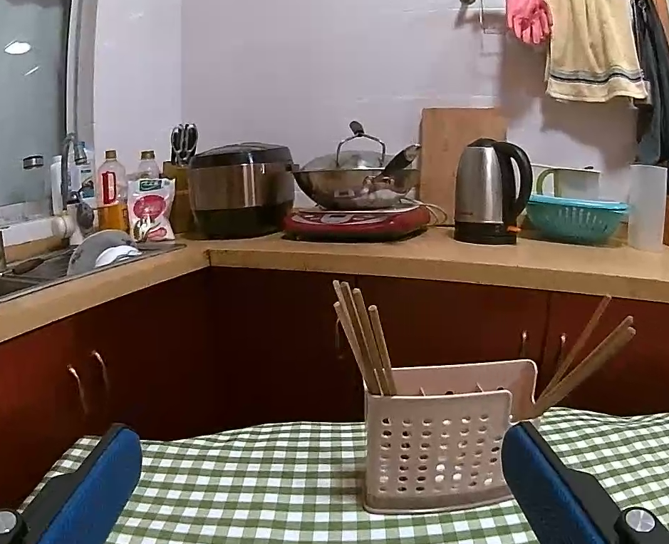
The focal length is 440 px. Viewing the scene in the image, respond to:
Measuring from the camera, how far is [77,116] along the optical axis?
4.085 ft

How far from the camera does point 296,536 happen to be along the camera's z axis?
375 mm

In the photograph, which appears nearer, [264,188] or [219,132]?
[264,188]

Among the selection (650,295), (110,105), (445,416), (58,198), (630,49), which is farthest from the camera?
(110,105)

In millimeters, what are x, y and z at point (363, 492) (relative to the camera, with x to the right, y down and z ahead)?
(34, 242, 442)

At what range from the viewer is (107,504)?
0.082 metres

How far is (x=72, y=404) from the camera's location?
24.29 inches

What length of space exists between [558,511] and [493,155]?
91.5 centimetres

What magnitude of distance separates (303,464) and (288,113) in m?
1.218

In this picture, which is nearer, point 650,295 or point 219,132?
point 650,295

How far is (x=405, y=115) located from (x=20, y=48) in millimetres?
1331

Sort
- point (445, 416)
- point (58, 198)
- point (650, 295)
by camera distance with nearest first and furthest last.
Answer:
point (445, 416) → point (650, 295) → point (58, 198)

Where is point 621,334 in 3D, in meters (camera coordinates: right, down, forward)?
(0.250, 0.049, 0.320)

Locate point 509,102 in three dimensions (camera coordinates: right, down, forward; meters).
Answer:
(0.509, -0.503, 1.149)

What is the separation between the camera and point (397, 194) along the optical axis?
3.443 ft

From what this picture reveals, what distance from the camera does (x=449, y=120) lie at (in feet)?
3.962

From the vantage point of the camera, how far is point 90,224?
3.598ft

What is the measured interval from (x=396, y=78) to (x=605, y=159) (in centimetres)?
67.4

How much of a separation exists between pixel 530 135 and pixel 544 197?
12.42 inches

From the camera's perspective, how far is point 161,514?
0.395m

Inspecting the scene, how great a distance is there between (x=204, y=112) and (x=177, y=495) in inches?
57.67

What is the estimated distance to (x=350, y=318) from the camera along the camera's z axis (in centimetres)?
35.3

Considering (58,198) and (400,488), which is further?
(58,198)
